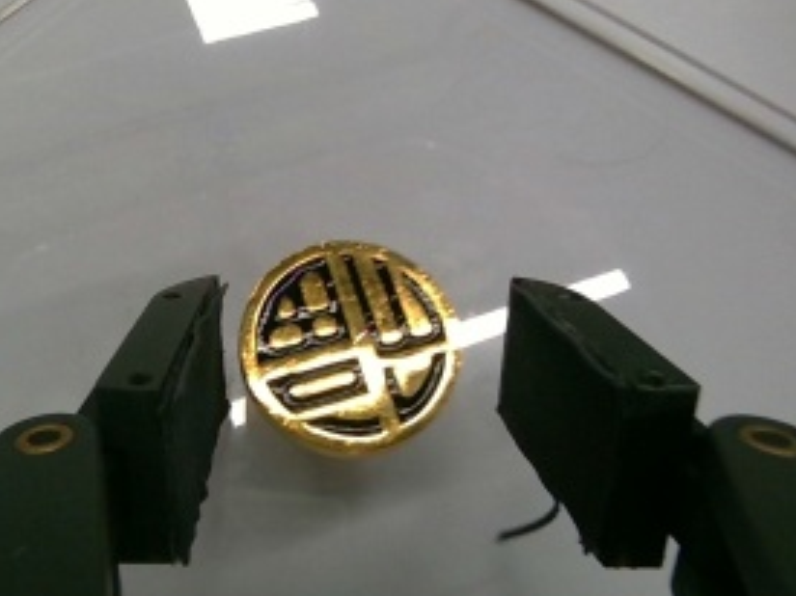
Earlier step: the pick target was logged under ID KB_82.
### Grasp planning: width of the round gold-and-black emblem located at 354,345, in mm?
Roughly 32 mm.

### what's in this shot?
A round gold-and-black object sits on a shiny grey surface between two dark gripper fingers.

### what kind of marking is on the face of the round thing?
raised bars and rounded shapes

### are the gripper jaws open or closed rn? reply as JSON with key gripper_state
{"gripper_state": "open"}

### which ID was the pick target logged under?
The pick target was logged under ID KB_82.

